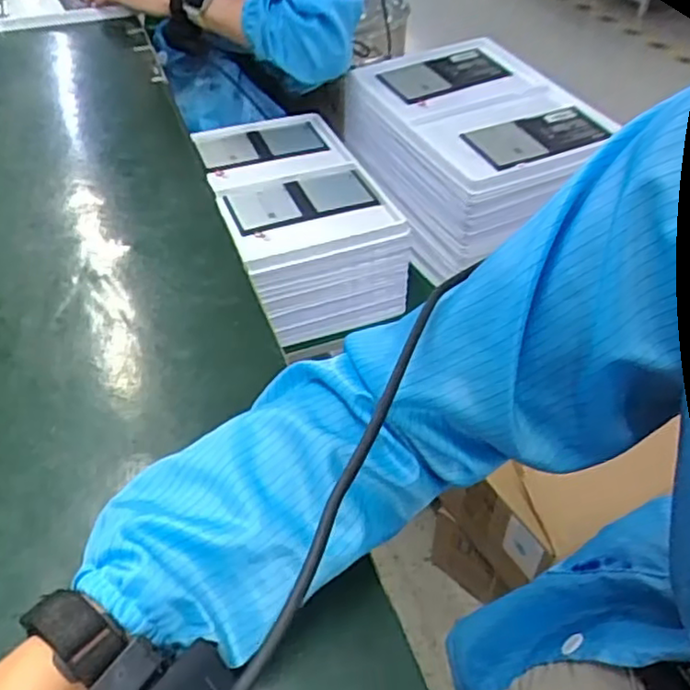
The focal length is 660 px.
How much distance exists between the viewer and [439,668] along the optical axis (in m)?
1.03

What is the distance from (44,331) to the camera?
511 mm

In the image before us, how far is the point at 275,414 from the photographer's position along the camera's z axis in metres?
0.36

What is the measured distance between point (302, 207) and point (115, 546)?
60.6cm

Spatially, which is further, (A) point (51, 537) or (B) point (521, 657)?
(B) point (521, 657)

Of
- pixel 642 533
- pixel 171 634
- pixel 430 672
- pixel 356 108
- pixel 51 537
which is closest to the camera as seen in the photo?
pixel 171 634

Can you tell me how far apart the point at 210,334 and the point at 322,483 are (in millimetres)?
206

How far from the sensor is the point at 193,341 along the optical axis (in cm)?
50.3

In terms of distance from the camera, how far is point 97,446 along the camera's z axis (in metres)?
0.43

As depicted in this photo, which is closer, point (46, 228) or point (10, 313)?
point (10, 313)

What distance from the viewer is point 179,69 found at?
110.3cm

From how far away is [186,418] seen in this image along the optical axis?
44.8 centimetres

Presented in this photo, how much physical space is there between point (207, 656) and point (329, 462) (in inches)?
4.18

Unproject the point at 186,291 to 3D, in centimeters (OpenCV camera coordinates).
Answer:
(-13.0, -4.4, 54.3)

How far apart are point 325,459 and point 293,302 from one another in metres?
0.45

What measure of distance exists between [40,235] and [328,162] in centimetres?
40.5

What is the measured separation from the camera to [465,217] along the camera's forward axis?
788mm

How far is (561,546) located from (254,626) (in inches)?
22.50

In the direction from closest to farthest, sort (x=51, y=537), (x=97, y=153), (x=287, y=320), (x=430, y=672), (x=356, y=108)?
(x=51, y=537) → (x=97, y=153) → (x=287, y=320) → (x=356, y=108) → (x=430, y=672)

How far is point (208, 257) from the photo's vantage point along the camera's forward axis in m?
0.57

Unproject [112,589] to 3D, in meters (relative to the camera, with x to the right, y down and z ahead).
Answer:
(-0.104, 0.109, 0.296)

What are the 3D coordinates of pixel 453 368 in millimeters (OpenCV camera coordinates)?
(53, 11, 324)

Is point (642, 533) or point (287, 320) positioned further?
point (287, 320)
